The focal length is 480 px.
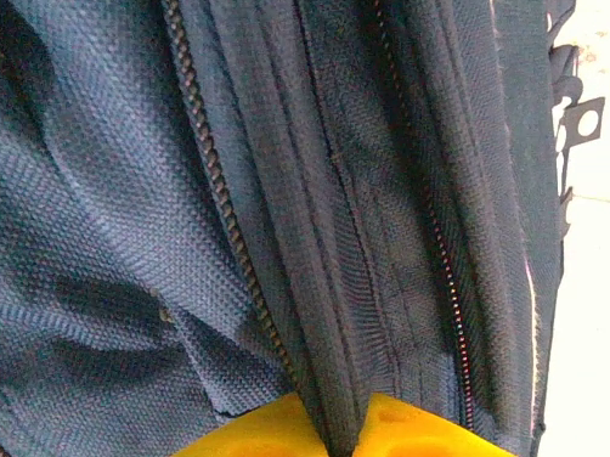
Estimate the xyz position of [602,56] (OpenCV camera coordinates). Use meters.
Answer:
(0.319, -0.184, 0.501)

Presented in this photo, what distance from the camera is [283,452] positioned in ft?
0.228

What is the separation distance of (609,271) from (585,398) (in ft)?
0.634

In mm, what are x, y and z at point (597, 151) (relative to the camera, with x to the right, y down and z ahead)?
(407, -107, 647)

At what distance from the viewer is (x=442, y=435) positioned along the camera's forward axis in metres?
0.069

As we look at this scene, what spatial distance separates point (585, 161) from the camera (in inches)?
26.73

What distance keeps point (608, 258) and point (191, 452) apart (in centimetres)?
80.5

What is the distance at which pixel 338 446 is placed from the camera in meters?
0.068

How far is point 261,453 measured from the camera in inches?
2.76

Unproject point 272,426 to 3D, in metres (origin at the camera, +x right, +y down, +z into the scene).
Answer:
(-0.005, 0.031, 0.075)

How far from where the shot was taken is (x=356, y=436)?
0.230 ft

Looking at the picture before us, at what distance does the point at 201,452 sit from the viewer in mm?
68

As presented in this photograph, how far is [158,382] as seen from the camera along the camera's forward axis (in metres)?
0.093

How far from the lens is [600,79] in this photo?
0.531m
